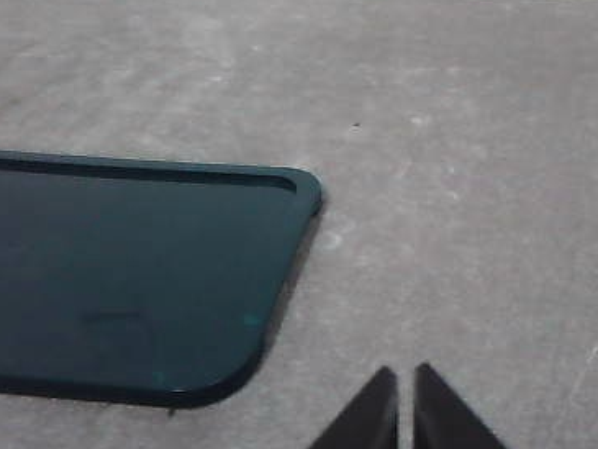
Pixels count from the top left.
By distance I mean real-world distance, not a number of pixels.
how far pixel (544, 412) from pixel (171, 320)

About 153 millimeters

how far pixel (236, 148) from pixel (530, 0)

About 357 millimeters

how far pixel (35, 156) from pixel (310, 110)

About 164 millimeters

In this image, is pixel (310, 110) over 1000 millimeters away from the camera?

No

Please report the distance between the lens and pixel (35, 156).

About 441 millimeters

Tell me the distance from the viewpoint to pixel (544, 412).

About 261 millimeters

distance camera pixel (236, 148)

About 447 millimeters

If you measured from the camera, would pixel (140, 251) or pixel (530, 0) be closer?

Pixel (140, 251)

